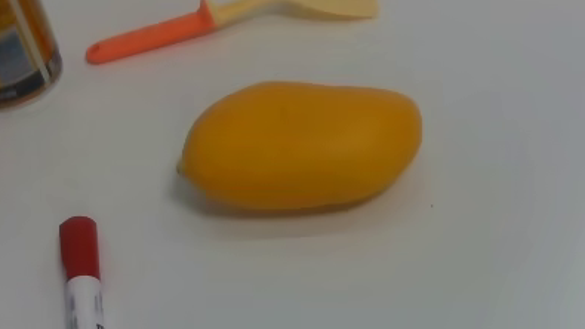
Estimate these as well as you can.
From the lens, the mango is about 0.44 meters away.
From the lens, the red cap located at [77, 231] is about 0.45 meters away.
Lengthwise, the mango comes in at around 0.12 meters.
The real-world width of the mango is close to 0.06 meters.
